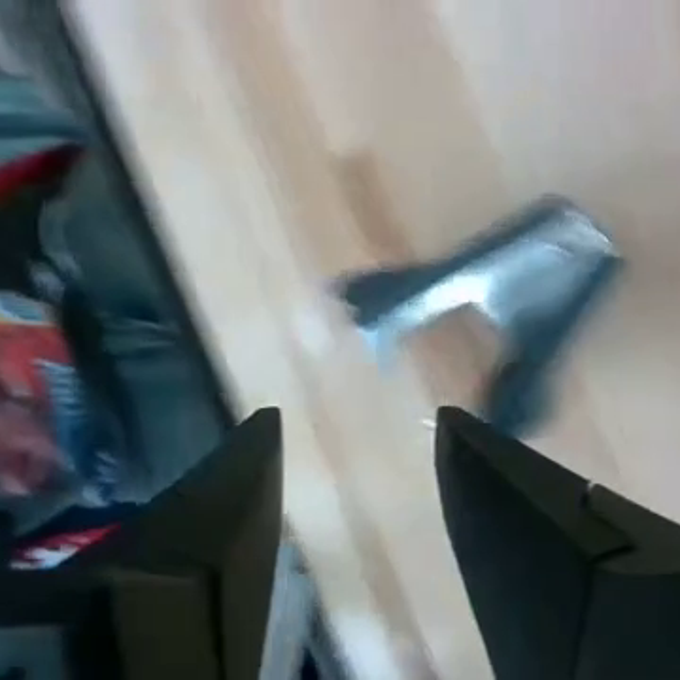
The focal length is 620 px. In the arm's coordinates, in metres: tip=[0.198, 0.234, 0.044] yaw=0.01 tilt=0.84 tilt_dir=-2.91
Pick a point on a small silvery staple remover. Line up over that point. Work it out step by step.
Small silvery staple remover: at (488, 301)
Spot straight below the gripper: (512, 353)
Offset right in the picture ≈ -0.006 m
Offset up in the picture ≈ 0.012 m
Picture right, in the arm's axes = (cos(yaw), sin(yaw)) = (cos(0.01), sin(0.01)) = (1.000, 0.010)
Picture up, in the arm's axes = (-sin(yaw), cos(yaw)) = (-0.010, 1.000)
Move = offset right × picture right + offset up × picture up = -0.006 × (1.000, 0.010) + 0.012 × (-0.010, 1.000) = (-0.006, 0.012) m
New position = tip + move = (0.198, 0.234) + (-0.006, 0.012) = (0.192, 0.246) m
Length of the move = √((-0.006)² + 0.012²) = 0.013 m
Lined up already (within 0.02 m)? 0.013 < 0.02, so yes
